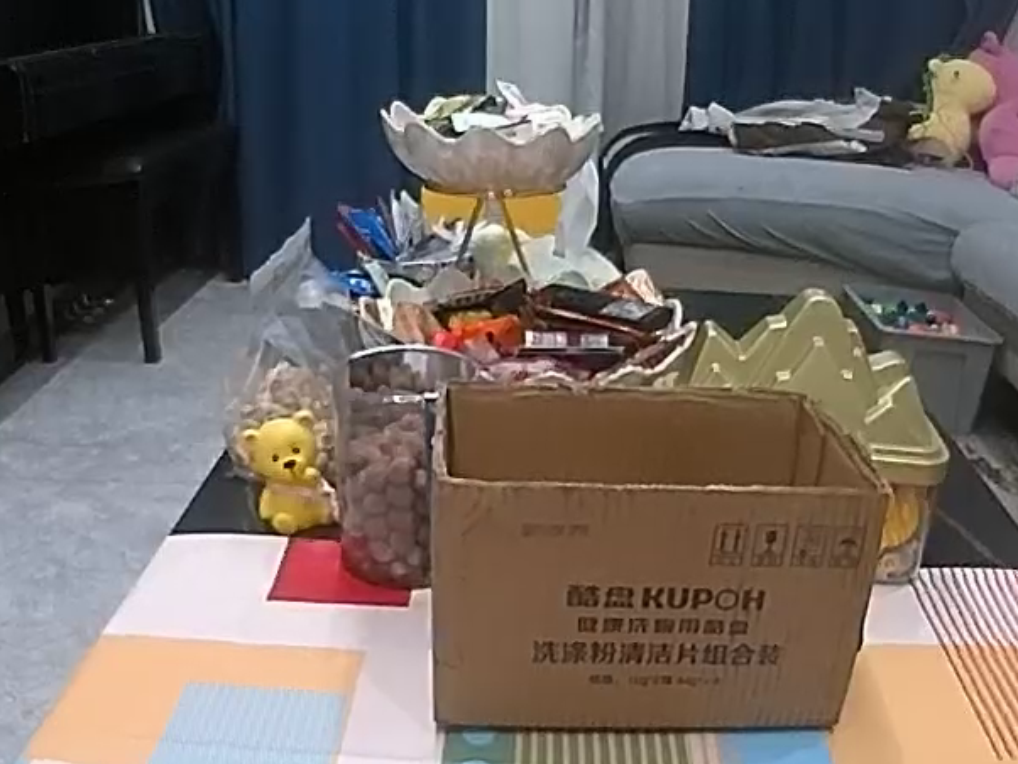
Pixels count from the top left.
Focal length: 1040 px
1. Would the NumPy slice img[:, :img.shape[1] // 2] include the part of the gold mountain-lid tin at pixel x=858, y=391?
no
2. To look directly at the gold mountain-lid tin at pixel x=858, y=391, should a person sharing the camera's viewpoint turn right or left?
right
